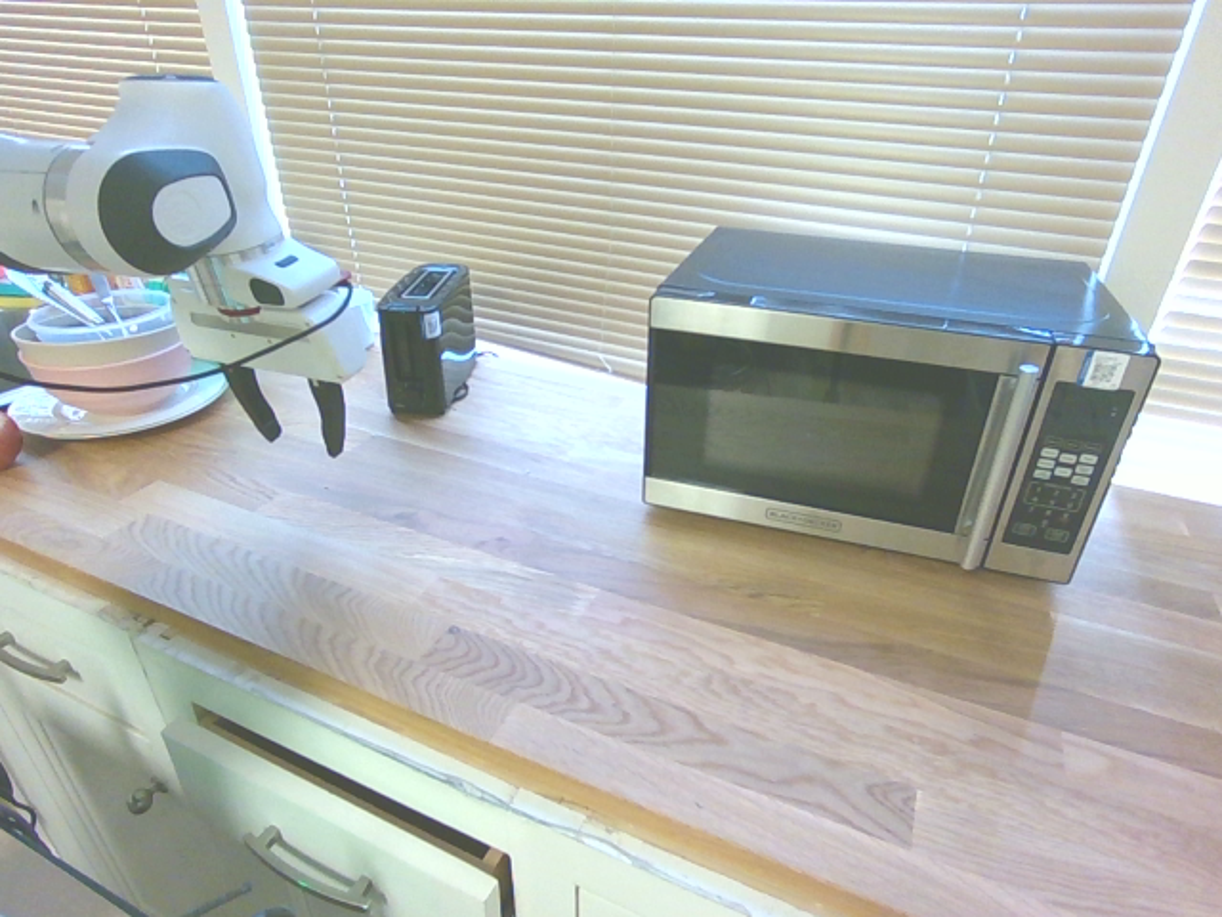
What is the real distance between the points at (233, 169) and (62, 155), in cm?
11.3
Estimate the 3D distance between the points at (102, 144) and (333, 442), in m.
0.31
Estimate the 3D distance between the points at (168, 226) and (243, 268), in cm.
9.5
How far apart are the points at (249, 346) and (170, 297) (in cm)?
9.0
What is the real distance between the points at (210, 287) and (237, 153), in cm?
11.3
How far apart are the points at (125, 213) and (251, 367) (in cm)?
25.3
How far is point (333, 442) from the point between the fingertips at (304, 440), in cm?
5.3
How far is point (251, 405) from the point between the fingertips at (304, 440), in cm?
6.1
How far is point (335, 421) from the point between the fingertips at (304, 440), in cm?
6.4
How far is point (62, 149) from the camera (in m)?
0.53
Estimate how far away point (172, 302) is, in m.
0.71
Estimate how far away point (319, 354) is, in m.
0.67
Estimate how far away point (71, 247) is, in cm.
53.8
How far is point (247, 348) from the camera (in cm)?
70.9
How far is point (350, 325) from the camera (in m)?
0.68
